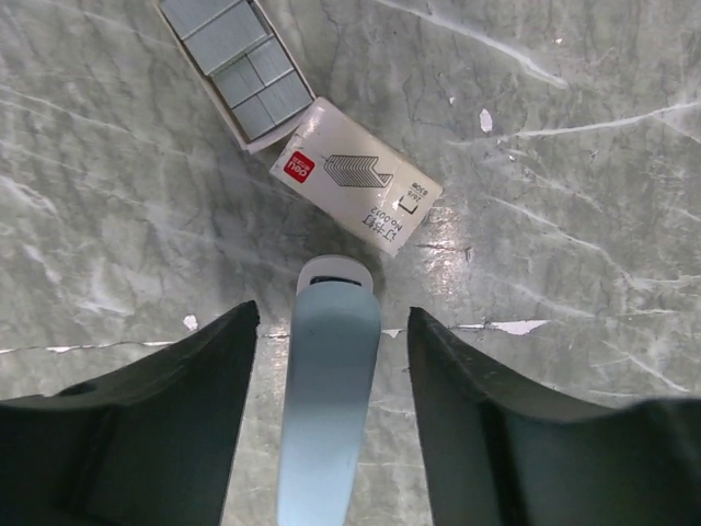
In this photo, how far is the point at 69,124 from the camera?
0.510 feet

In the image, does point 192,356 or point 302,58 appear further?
point 302,58

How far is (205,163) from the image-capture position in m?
0.162

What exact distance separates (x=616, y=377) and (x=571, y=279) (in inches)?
2.18

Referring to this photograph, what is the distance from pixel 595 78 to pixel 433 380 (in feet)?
0.444

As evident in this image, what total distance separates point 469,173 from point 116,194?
136 millimetres

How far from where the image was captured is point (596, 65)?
160 millimetres

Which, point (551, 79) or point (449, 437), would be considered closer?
point (449, 437)

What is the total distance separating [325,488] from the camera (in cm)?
15.3

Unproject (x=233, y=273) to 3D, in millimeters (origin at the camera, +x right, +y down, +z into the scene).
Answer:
(-47, 3, 173)

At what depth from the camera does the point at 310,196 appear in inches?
5.96

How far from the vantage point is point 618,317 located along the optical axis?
0.617 ft

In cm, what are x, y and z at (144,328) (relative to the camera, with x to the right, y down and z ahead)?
(-8.5, 2.6, 17.7)

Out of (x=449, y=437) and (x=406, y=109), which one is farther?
(x=406, y=109)

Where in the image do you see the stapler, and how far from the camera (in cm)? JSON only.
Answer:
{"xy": [326, 406], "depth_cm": 14.2}

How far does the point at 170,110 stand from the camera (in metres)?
0.156

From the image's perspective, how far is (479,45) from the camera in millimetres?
156

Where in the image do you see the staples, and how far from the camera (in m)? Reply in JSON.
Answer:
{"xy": [357, 174], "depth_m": 0.150}
